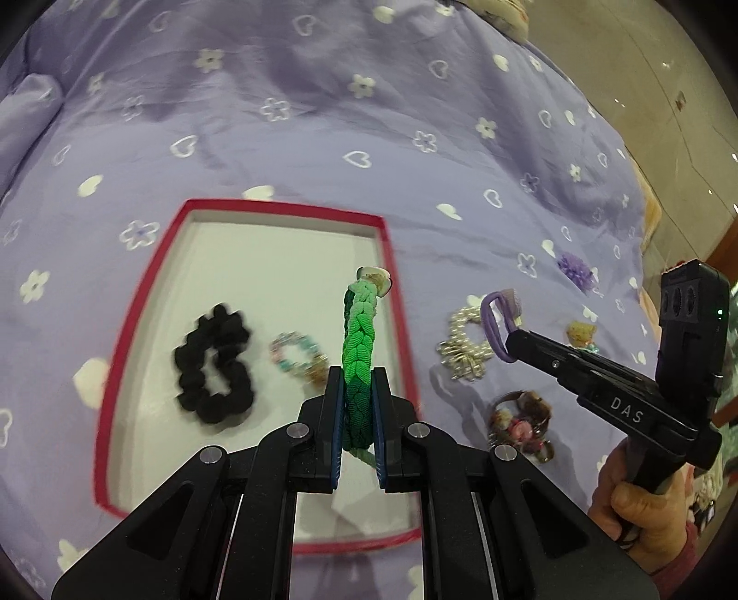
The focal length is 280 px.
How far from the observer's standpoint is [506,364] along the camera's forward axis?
0.254 meters

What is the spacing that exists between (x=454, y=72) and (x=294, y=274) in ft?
1.508

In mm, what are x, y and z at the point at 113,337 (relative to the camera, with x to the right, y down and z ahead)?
(-195, 27, 165)

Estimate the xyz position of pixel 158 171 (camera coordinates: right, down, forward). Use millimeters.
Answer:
(-246, -165, 263)

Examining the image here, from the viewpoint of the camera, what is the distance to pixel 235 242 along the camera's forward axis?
0.842 ft

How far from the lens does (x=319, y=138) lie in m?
0.350

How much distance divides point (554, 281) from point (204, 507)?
1.569 ft

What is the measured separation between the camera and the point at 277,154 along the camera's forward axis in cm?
32.4

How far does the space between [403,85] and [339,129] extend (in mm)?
145

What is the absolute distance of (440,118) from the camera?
1.327 feet

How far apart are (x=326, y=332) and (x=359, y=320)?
0.112 m

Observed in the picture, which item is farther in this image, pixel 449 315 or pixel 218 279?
pixel 449 315

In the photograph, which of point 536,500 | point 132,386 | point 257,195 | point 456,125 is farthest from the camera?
point 456,125

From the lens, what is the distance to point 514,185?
1.519 ft

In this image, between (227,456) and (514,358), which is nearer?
(227,456)

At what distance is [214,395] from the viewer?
0.161m

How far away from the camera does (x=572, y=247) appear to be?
1.581 ft
